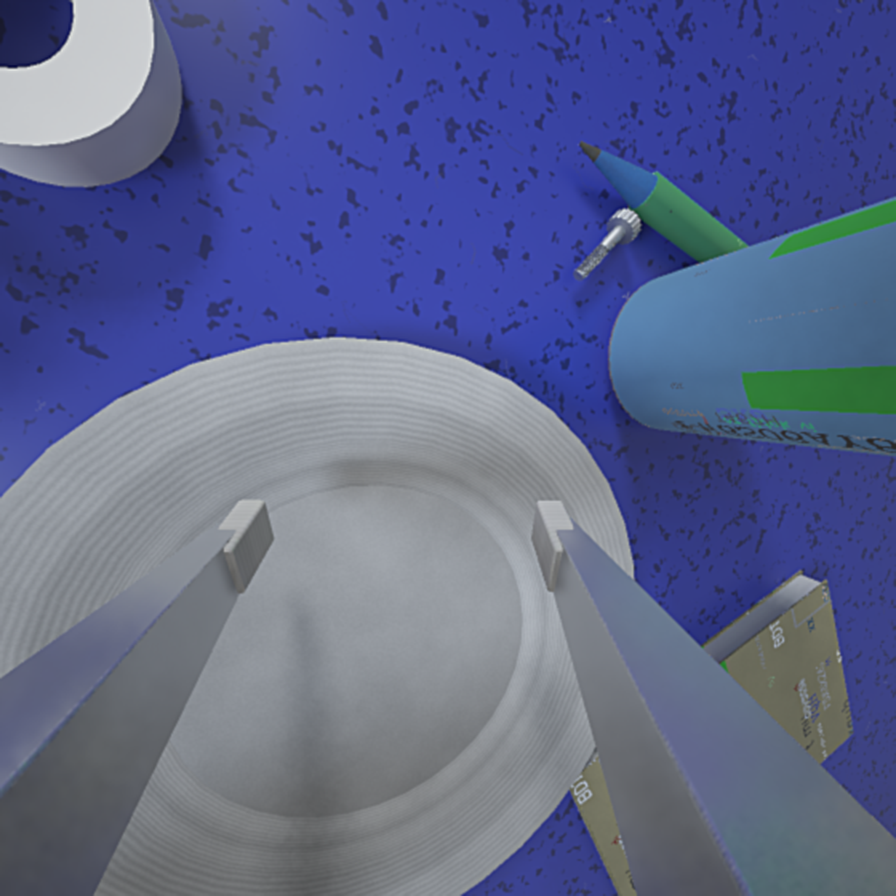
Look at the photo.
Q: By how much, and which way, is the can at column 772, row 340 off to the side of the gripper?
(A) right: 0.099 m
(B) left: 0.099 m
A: A
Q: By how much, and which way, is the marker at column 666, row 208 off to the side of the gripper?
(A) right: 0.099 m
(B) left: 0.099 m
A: A
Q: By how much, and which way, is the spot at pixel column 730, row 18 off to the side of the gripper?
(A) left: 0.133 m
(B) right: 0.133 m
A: B
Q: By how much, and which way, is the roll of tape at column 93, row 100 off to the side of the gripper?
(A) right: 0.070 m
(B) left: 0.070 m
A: B
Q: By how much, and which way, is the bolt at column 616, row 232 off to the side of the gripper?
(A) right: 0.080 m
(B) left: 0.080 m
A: A
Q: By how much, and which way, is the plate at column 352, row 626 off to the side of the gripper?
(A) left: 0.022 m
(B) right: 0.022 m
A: A
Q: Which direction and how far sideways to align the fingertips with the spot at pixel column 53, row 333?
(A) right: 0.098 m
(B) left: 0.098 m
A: B
